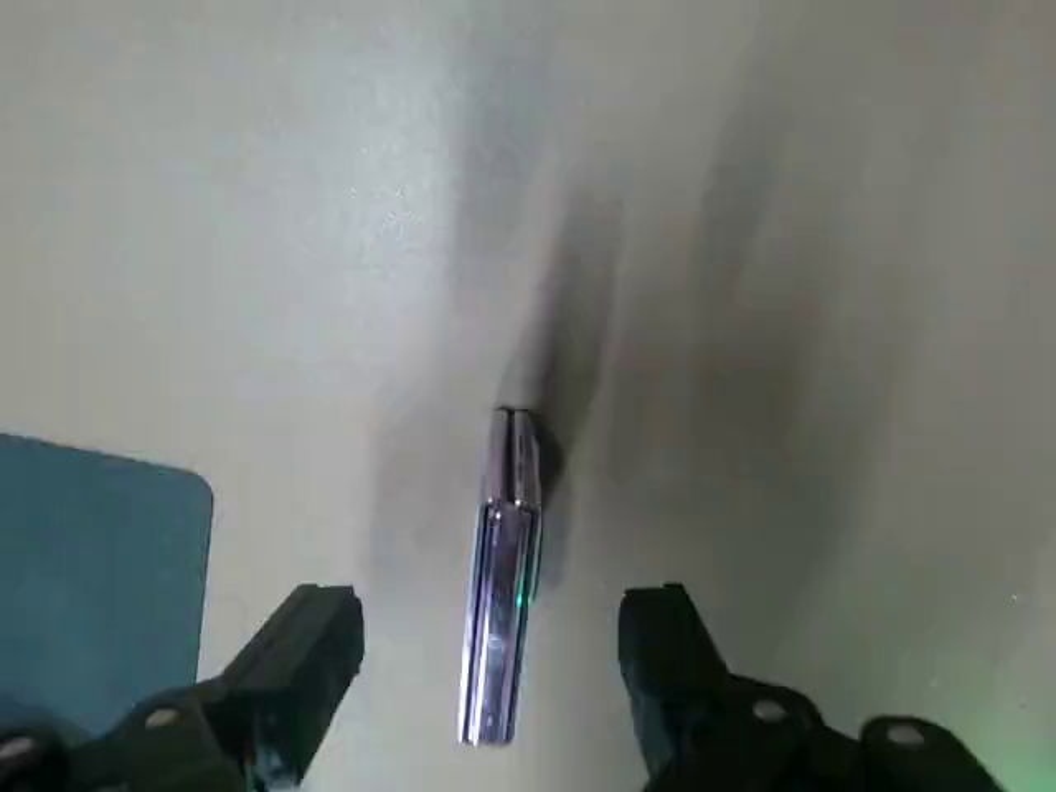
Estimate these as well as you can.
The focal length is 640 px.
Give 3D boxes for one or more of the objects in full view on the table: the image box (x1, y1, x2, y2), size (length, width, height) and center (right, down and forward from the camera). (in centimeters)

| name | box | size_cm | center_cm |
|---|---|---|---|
| silver metallic pen | [459, 408, 541, 746] | [7.2, 1.6, 8.7] | [-0.8, 4.7, 20.3] |

